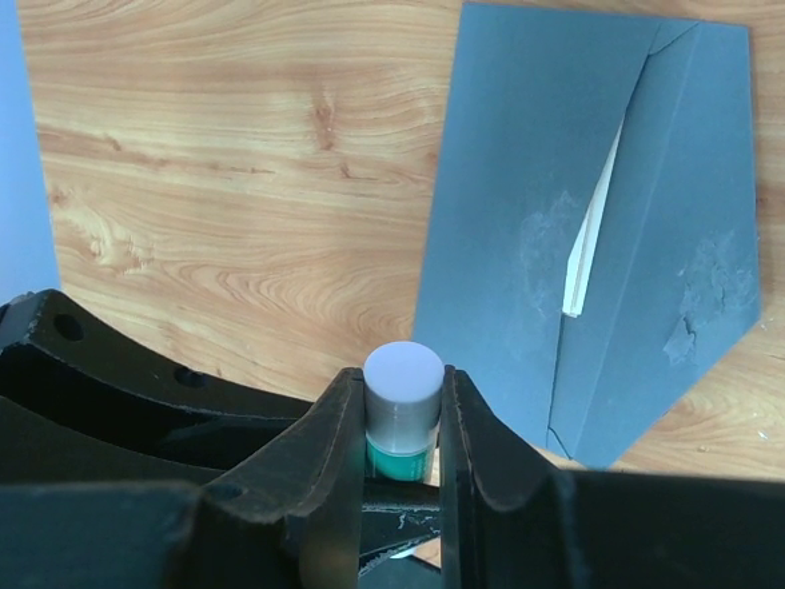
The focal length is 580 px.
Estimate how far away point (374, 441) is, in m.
0.14
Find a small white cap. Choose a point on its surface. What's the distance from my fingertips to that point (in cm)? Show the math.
Where the fingertips would meet: at (377, 387), depth ≈ 14.9 cm
Small white cap: at (403, 370), depth ≈ 13.7 cm
Ahead = object depth - fingertip depth = 13.7 - 14.9 = -1.2 cm
Right of the fingertips ≈ 0.7 cm
Down from the fingertips ≈ -0.5 cm
Distance = √(ahead² + right² + down²) = √((-1.2)² + 0.7² + (-0.5)²) = 1.5 cm
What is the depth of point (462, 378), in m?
0.14
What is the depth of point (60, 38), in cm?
45.2
